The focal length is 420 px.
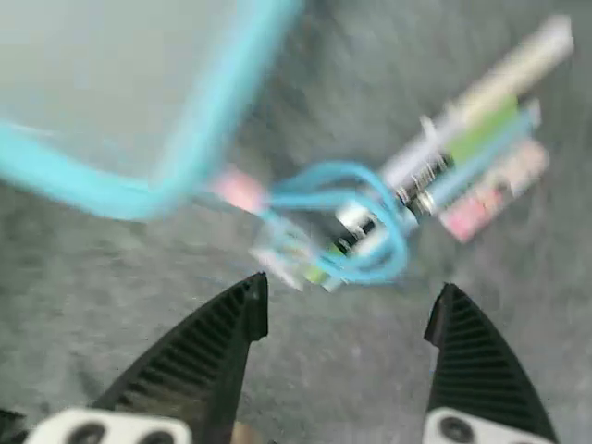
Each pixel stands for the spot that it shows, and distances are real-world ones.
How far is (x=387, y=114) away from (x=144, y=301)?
0.177 meters

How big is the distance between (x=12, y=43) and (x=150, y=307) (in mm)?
158

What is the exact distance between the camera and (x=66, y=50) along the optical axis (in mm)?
213

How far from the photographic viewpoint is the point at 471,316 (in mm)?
109

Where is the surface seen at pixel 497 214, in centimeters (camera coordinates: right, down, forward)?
(11.1, -0.5, 24.1)

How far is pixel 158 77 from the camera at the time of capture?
218 mm

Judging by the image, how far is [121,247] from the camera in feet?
0.788

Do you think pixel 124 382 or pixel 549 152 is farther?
pixel 549 152

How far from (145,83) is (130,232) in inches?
3.24

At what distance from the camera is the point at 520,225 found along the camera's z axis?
24.3 centimetres

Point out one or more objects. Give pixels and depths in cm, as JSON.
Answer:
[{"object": "grey mat", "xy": [306, 371], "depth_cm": 26.3}]

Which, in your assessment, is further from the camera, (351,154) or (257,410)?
(257,410)

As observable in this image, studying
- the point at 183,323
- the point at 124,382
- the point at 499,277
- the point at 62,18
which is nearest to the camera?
the point at 124,382

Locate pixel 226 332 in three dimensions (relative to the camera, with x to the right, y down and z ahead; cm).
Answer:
(-2.0, 2.8, 10.5)

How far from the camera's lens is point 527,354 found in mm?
263

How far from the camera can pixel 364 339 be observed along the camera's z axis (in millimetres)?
257

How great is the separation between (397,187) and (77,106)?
17.5 centimetres

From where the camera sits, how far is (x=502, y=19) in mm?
218
